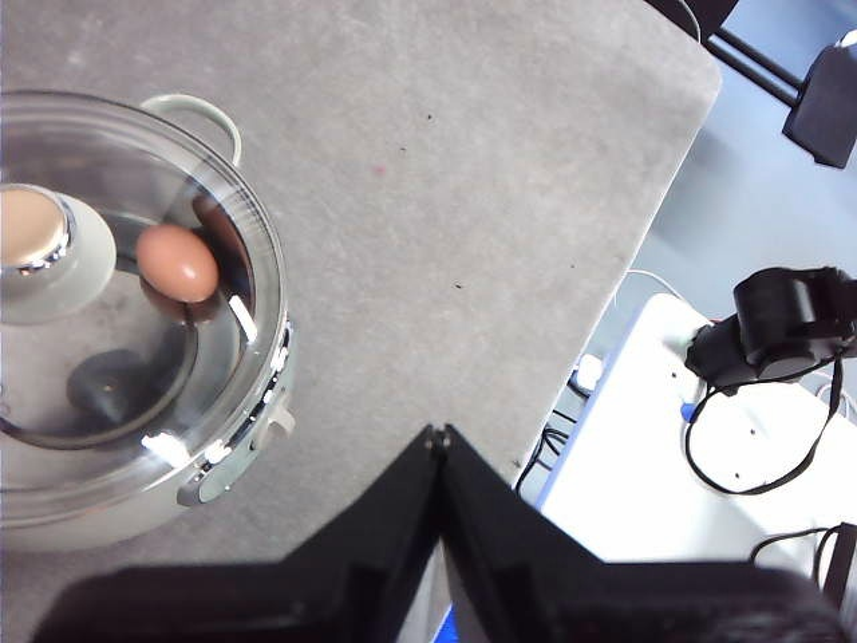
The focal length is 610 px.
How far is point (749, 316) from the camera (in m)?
0.495
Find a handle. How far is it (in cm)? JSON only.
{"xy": [165, 103], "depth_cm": 39.4}
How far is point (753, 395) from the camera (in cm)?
58.5
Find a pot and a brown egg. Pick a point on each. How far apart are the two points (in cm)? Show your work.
Pot: at (143, 395), depth ≈ 41.2 cm
Brown egg: at (177, 264), depth ≈ 40.0 cm
Difference in the image plane ≈ 9.2 cm
Depth difference = 41.2 − 40.0 = 1.2 cm
Distance = √(difference in the image plane² + depth difference²) = √(9.2² + 1.2²) = 9.3 cm
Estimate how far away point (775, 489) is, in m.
0.557
